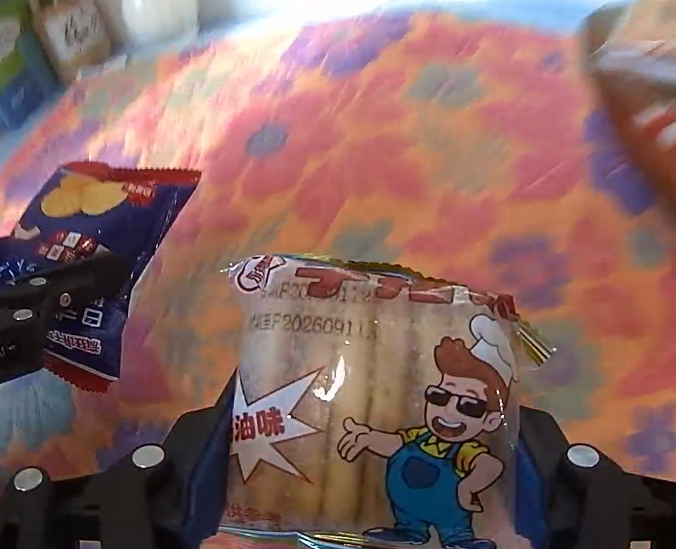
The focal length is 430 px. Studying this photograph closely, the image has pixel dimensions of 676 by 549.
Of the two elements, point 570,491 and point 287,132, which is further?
point 287,132

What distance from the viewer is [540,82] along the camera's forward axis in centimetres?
28.1

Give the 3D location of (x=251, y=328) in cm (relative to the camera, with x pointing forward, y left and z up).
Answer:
(10.1, 2.0, -1.3)

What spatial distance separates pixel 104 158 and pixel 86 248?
0.680 ft

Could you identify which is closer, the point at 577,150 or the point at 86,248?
the point at 86,248

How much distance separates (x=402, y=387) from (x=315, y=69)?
0.312 m

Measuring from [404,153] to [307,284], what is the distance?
0.177m

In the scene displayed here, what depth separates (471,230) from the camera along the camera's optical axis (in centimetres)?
21.3

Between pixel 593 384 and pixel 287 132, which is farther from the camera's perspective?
pixel 287 132

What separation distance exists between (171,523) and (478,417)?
66 millimetres

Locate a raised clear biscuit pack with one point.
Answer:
(378,399)

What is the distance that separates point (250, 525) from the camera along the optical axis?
0.274 feet

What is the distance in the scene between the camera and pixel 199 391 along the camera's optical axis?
7.40 inches

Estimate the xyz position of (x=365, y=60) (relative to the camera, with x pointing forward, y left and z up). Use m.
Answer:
(0.321, -0.021, 0.173)

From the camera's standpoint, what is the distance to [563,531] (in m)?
0.060

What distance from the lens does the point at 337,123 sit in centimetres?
28.6

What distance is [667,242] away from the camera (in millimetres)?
184

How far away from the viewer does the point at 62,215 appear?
0.170 m
